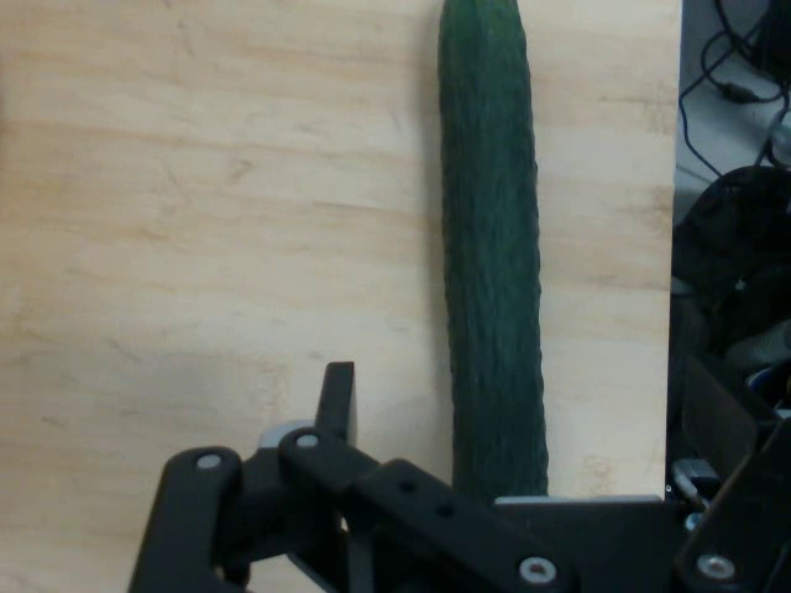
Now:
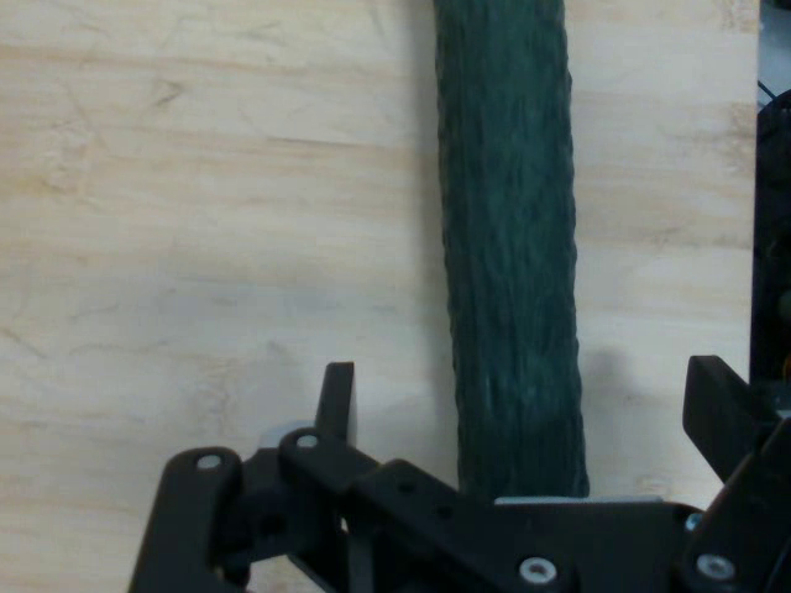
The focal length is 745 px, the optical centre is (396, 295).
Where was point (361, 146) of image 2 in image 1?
[383, 210]
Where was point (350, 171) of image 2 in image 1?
[374, 228]
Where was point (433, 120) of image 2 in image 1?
[436, 192]
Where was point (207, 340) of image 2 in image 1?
[265, 350]
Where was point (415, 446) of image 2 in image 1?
[421, 433]
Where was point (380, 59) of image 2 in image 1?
[397, 148]
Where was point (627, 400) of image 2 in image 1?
[579, 401]
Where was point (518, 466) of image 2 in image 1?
[498, 439]
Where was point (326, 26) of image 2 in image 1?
[358, 123]
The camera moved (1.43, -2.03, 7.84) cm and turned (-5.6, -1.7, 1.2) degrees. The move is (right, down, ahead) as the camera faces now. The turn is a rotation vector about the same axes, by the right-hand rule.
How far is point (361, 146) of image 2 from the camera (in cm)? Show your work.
Same point in image 1: (383, 210)
Lens distortion: small
Without the rotation = (383, 210) rotated by (5.6, 1.7, -1.2) degrees = (403, 135)
Parallax in x = 403 − 361 = 42 px
Pixels from centre = 403 − 396 = 7 px
Depth = (focal length × move right − pixels from centre × move ahead) ÷ parallax = (745 × 1.43 − 7 × 7.84) ÷ 42 = (1065.35 − 54.88) ÷ 42 = 1010.47 ÷ 42 = 24.1 cm
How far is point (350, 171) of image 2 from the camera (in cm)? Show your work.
Same point in image 1: (374, 228)
Lens distortion: small
Without the rotation = (374, 228) rotated by (5.6, 1.7, -1.2) degrees = (394, 154)
Parallax in x = 394 − 350 = 44 px
Pixels from centre = 394 − 396 = -2 px
Depth = (focal length × move right − pixels from centre × move ahead) ÷ parallax = (745 × 1.43 − (-2) × 7.84) ÷ 44 = (1065.35 − (-15.68)) ÷ 44 = 1081.03 ÷ 44 = 24.6 cm
